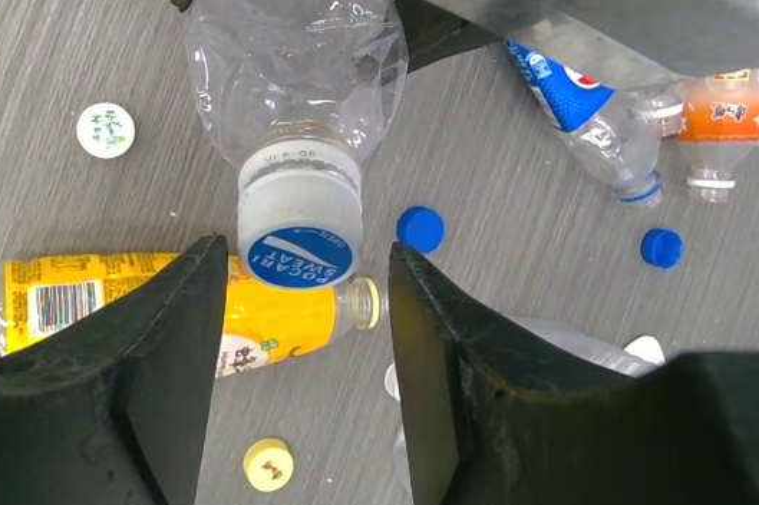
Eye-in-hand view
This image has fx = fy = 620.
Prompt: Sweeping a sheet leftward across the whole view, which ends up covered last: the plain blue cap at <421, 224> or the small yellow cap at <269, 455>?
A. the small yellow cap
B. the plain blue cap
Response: A.

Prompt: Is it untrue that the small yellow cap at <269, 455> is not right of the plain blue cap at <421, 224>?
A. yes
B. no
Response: B.

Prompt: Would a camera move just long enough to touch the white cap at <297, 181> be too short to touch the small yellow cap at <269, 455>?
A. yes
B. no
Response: A.

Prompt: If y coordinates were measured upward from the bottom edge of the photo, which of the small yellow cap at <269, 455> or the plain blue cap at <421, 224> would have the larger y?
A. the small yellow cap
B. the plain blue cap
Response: B.

